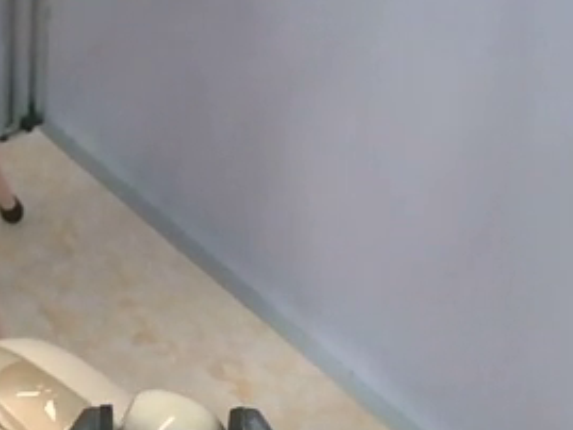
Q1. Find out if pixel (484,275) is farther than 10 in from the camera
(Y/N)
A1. Y

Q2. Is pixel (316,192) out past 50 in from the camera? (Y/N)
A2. N

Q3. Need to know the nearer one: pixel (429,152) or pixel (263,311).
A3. Pixel (429,152) is closest.

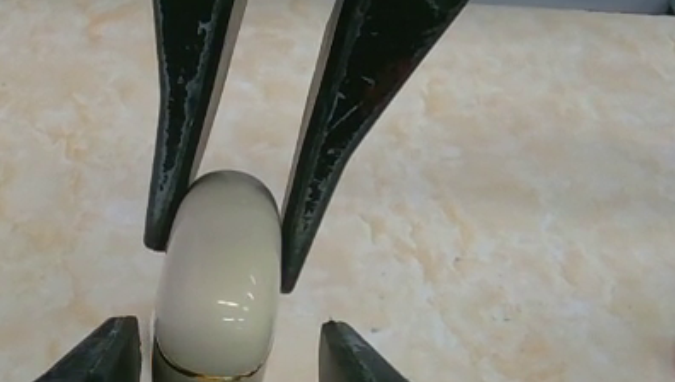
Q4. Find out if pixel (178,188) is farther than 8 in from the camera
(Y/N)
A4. N

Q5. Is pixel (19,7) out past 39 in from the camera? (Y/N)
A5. N

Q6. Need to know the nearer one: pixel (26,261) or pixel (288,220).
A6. Pixel (288,220) is closest.

